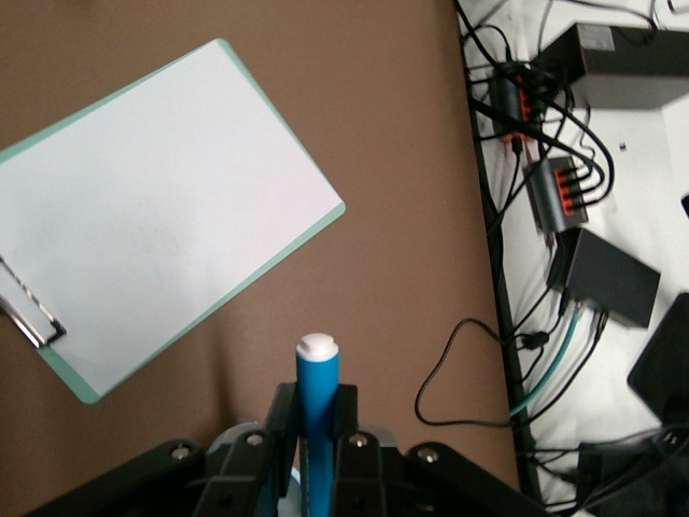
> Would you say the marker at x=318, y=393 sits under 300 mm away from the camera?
Yes
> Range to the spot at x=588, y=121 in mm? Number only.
572
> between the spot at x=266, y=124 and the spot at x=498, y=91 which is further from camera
spot at x=498, y=91
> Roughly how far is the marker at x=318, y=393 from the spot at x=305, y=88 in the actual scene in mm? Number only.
386
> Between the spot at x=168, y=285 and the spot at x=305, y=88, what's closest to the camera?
spot at x=168, y=285
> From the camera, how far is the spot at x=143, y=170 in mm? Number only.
393
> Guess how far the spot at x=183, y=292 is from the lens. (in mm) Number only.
395
